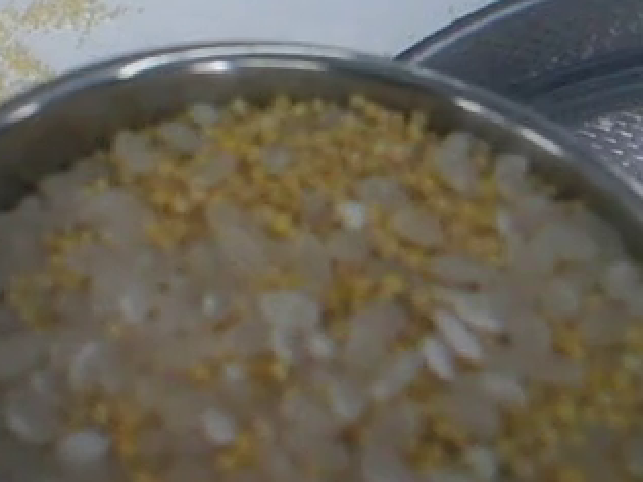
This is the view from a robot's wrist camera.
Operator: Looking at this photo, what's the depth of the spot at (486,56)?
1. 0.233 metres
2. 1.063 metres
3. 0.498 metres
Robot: 1.
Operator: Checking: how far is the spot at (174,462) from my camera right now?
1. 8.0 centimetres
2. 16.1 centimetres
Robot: 1.
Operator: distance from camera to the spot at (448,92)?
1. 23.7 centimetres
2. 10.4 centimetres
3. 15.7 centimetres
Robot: 2.
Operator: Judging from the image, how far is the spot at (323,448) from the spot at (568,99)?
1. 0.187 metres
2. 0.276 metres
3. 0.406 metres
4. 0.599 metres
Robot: 1.
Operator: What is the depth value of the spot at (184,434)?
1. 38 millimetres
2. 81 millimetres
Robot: 2.
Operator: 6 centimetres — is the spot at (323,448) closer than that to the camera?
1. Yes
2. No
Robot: 2.
